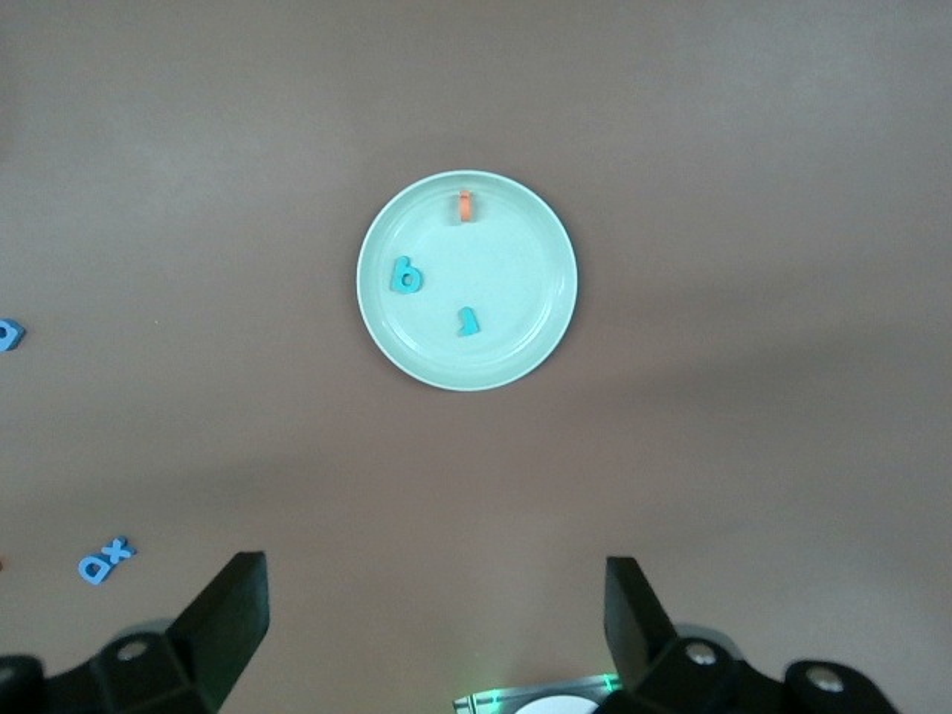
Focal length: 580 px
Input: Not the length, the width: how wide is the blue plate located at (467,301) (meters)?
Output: Looks like 0.197 m.
